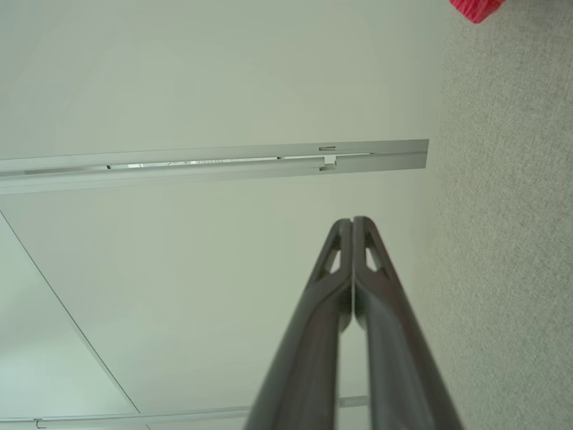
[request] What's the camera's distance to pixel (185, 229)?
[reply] 880 millimetres.
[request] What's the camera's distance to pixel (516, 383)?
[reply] 213 millimetres.
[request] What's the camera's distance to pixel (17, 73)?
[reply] 701 millimetres.
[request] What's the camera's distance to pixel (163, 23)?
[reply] 627 millimetres.
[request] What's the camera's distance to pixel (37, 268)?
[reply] 976 millimetres.
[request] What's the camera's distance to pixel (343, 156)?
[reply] 748 millimetres.
